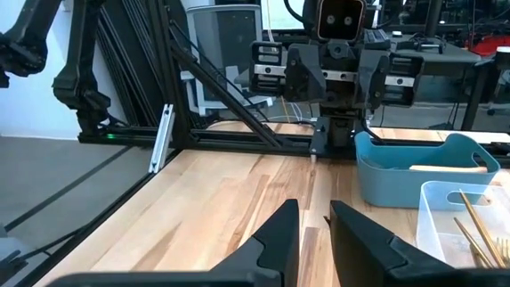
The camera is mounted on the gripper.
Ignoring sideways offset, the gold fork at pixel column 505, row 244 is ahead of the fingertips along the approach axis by 22.6 centimeters.
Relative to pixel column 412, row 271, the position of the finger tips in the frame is higher.
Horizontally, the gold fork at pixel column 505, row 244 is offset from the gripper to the right.
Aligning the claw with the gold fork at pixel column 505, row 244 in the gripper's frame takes 27.9 centimeters right and 18.7 centimeters down.
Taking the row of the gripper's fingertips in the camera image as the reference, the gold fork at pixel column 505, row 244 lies below it.
